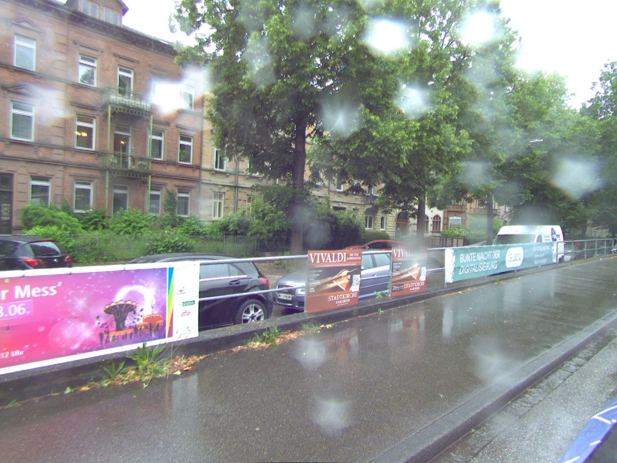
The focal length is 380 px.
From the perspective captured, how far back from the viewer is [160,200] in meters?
25.5

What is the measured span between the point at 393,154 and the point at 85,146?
78.8 ft

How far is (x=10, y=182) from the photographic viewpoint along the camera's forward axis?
19.8 m

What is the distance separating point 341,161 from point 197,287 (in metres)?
20.5

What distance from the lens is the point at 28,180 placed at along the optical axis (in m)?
20.2

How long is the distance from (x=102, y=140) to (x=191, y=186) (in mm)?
6194

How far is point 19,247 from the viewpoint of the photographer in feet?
32.5

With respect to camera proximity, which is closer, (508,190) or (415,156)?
(415,156)

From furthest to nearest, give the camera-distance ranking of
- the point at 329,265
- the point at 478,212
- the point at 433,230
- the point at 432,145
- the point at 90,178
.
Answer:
the point at 478,212, the point at 433,230, the point at 90,178, the point at 432,145, the point at 329,265

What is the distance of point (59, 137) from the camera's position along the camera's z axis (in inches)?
829

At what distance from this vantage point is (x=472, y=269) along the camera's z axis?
8882 millimetres

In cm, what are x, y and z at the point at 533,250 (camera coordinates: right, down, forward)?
(664, 54, 1151)

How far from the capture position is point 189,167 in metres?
26.6

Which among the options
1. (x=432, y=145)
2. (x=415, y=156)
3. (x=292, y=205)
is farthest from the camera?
(x=292, y=205)

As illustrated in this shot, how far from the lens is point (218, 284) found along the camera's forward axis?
6368mm

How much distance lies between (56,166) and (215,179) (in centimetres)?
1008

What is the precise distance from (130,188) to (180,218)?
373cm

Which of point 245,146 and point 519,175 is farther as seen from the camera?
point 519,175

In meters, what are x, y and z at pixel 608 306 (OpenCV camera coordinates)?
(5.34, 1.28, 6.97)

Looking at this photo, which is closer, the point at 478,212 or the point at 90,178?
the point at 90,178

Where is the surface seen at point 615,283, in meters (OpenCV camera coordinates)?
(7.65, 1.25, 9.77)

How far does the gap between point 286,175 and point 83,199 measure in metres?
13.9

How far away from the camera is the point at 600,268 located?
12.9m
